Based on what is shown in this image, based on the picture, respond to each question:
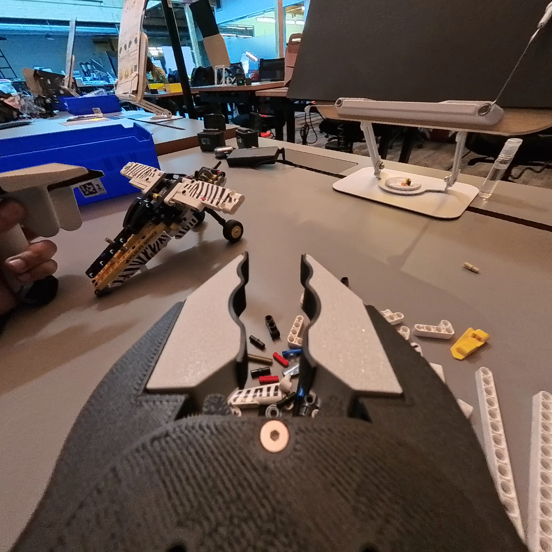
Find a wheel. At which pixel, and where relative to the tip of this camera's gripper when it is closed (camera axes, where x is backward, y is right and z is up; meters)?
(233, 230), offset (-0.173, -0.060, 0.050)

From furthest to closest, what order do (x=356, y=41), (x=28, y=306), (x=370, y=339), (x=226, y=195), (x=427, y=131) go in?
(x=427, y=131)
(x=356, y=41)
(x=28, y=306)
(x=226, y=195)
(x=370, y=339)

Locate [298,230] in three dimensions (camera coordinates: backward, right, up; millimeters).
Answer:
(-357, 35, 70)

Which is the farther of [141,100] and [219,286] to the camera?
[141,100]

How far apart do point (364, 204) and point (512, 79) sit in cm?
20.6

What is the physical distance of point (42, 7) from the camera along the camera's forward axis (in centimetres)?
420.9

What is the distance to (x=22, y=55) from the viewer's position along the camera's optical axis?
4.292m

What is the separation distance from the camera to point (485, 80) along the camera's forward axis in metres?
0.258

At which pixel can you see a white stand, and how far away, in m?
(418, 191), 0.415 m

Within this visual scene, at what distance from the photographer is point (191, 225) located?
308mm

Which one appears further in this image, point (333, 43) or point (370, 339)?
point (333, 43)

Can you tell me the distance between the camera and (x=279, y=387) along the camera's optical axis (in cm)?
17.3

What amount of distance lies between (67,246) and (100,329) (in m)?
0.210

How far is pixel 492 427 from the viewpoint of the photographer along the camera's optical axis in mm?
152

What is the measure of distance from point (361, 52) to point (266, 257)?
33.9 centimetres

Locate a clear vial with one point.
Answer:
(498, 170)

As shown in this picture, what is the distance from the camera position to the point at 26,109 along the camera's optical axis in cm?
170.1

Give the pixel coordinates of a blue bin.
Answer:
(74, 155)

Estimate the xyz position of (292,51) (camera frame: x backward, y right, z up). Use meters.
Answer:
(-1.871, 0.131, 1.813)

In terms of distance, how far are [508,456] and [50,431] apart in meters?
0.301

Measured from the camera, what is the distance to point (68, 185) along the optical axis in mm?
260

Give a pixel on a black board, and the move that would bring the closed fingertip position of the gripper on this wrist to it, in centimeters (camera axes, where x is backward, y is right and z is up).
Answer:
[418,44], offset (-14.3, 18.2, 28.1)
